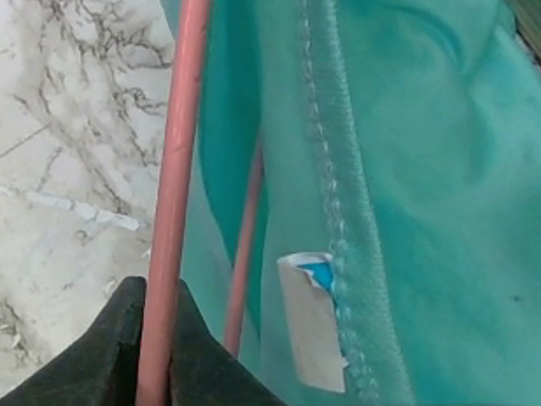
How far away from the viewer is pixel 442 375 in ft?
0.775

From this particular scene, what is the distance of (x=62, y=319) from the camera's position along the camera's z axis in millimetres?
314

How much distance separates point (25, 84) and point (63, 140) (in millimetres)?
44

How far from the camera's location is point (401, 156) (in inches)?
10.25

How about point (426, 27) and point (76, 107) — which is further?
point (76, 107)

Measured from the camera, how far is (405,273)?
24.8 cm

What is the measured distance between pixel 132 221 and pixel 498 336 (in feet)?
0.559

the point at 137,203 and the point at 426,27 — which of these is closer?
the point at 426,27

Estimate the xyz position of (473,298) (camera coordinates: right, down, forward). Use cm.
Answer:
(6.8, 3.2, 24.3)

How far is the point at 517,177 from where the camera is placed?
0.858 ft

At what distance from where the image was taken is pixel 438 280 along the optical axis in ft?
0.807

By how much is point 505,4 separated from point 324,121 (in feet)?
0.680

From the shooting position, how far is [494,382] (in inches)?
9.22

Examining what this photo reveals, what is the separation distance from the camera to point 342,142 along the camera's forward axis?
0.151 meters

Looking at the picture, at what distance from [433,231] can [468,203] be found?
17 mm

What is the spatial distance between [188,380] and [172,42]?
0.296 metres

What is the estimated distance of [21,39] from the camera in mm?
374

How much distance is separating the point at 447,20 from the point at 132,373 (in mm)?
230

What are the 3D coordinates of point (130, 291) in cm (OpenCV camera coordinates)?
(-2.7, 1.7, 13.0)

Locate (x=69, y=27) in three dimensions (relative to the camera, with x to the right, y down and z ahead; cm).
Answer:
(-11.2, -9.8, 37.3)
